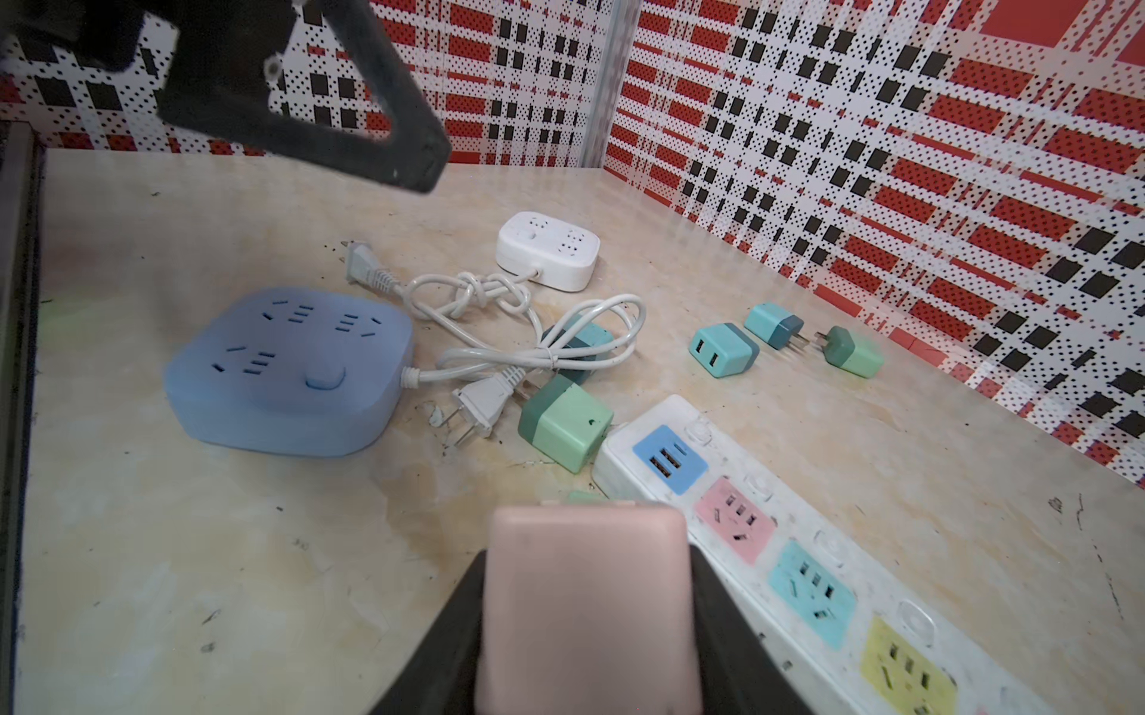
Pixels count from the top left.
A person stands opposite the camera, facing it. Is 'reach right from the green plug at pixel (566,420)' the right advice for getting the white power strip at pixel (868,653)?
No.
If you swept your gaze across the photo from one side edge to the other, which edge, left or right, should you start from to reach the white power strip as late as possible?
Left.
